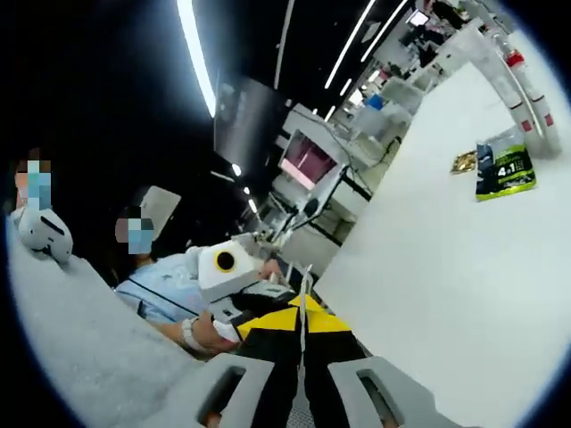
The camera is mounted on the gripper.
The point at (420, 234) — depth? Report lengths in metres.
Roughly 0.283 metres from the viewpoint.

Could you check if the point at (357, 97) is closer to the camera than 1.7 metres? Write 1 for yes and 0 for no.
0

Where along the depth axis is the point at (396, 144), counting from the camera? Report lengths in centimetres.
Roughly 240.8 centimetres.

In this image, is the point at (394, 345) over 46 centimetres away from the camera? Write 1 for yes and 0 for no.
0

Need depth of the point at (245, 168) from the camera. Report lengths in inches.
Somewhere near 40.2 inches.

